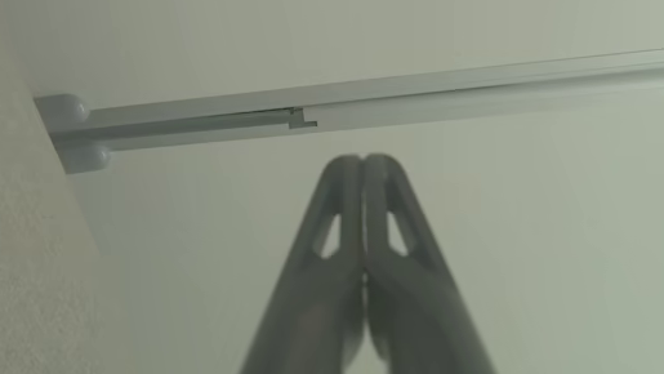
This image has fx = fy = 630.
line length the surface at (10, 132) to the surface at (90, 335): 13.5 cm
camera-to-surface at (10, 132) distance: 30.9 cm
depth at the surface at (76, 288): 37.2 cm
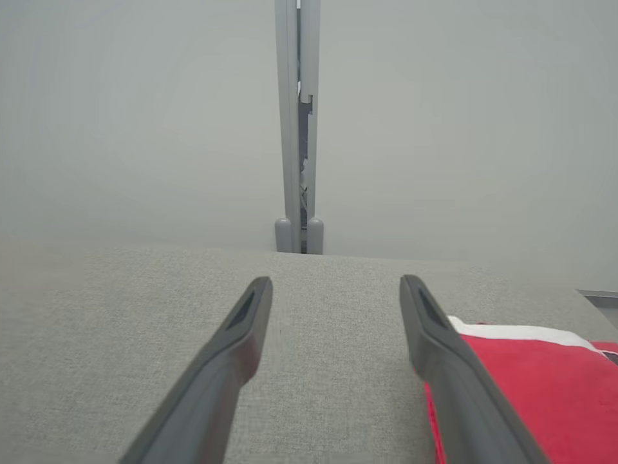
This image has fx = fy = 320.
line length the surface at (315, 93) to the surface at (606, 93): 53.2 cm
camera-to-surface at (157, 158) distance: 67.2 cm
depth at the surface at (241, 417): 22.6 cm
